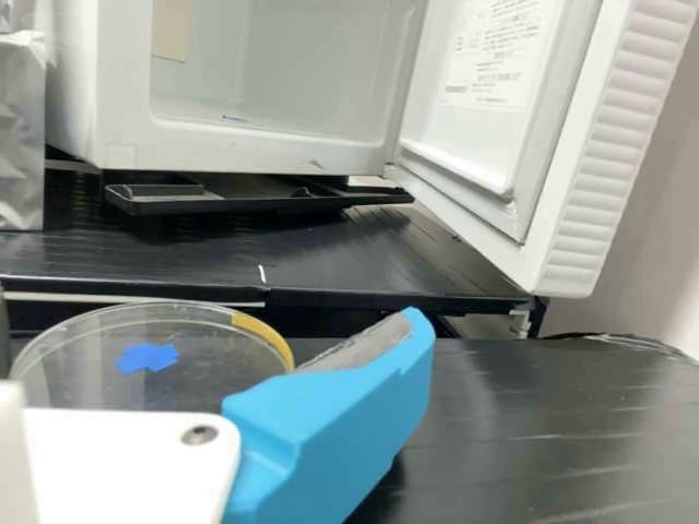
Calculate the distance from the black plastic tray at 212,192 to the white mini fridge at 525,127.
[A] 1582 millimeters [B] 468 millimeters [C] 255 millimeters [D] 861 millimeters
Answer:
C
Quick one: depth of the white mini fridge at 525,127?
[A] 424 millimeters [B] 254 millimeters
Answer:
B
